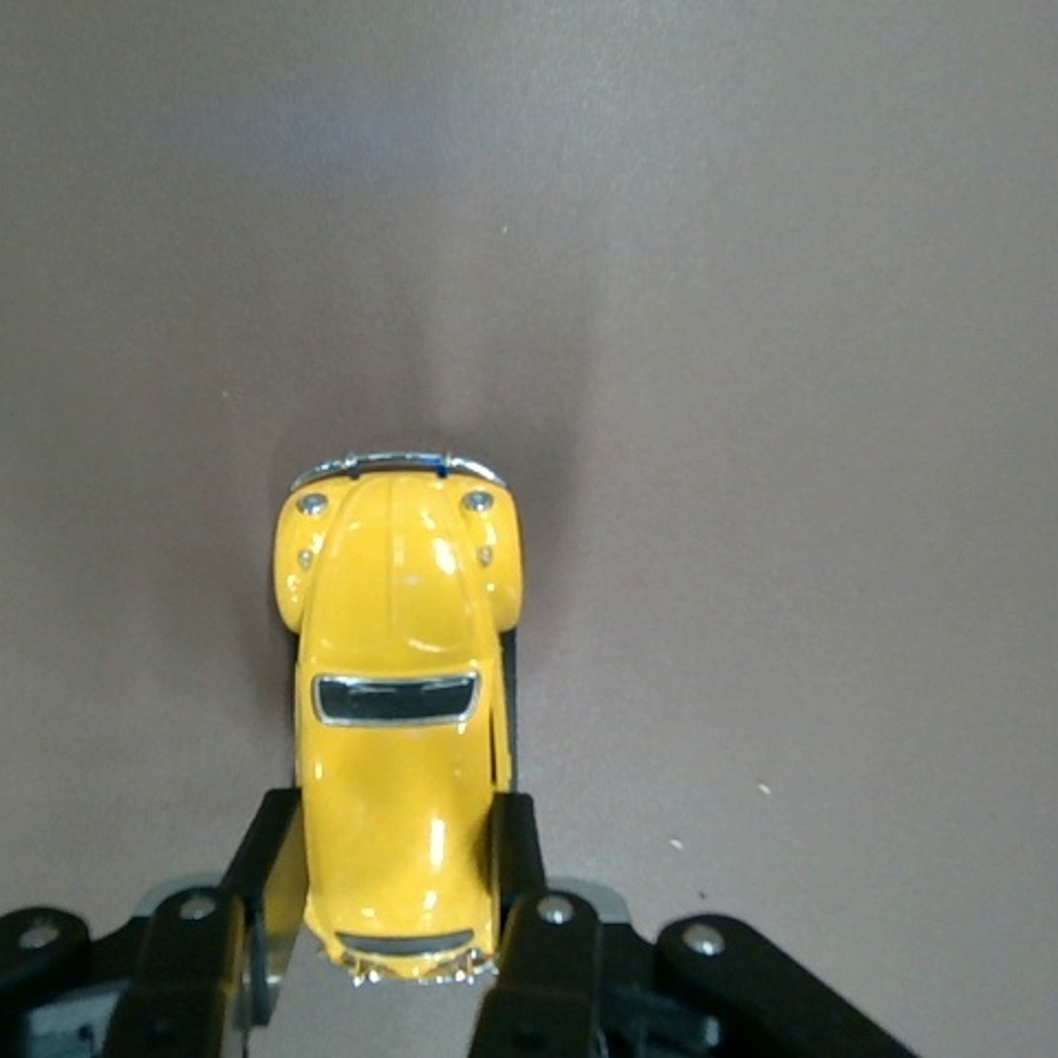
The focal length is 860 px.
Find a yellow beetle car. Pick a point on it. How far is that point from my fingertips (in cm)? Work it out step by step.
Where the fingertips would meet: pixel (403, 843), depth ≈ 16.4 cm
Yellow beetle car: pixel (397, 545), depth ≈ 14.5 cm
Forward = object depth - fingertip depth = 14.5 - 16.4 = -1.9 cm
Right of the fingertips ≈ 0.0 cm
Down from the fingertips ≈ -5.8 cm
Total distance = sqrt(forward^2 + right^2 + down^2) = sqrt((-1.9)^2 + 0.0^2 + (-5.8)^2) = 6.1 cm
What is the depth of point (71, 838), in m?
0.17
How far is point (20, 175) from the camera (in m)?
0.15
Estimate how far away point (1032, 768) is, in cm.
19.0
